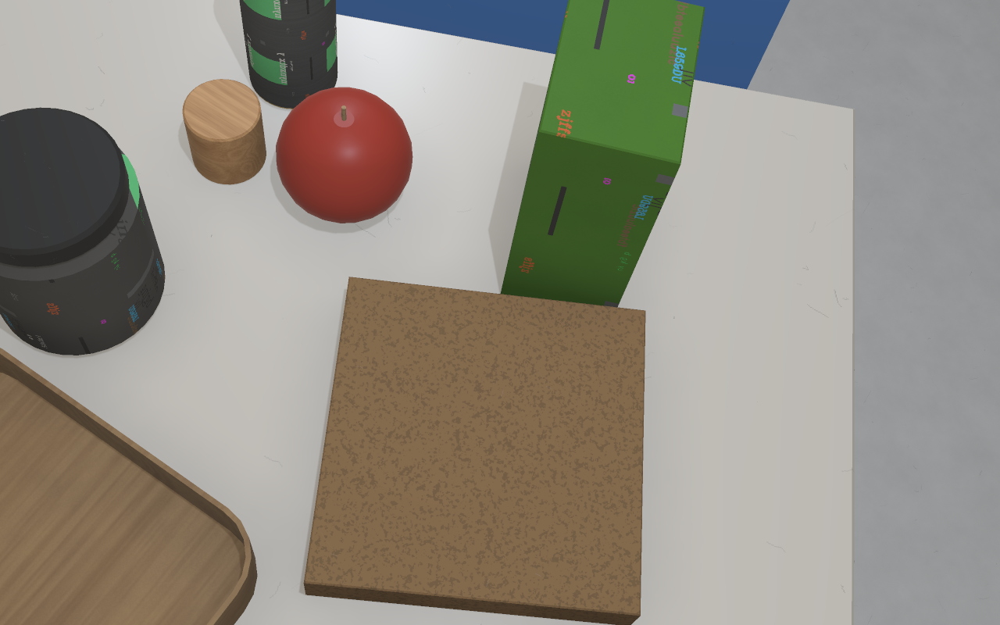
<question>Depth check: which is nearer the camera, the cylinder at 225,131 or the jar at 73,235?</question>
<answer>the jar</answer>
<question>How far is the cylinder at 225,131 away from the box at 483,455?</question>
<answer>0.228 m</answer>
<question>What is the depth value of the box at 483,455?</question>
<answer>0.592 m</answer>
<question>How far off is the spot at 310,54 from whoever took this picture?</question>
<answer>0.660 m</answer>
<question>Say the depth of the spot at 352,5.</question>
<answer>1.116 m</answer>
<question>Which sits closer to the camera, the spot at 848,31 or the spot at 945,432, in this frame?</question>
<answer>the spot at 945,432</answer>
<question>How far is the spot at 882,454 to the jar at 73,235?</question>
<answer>1.206 m</answer>
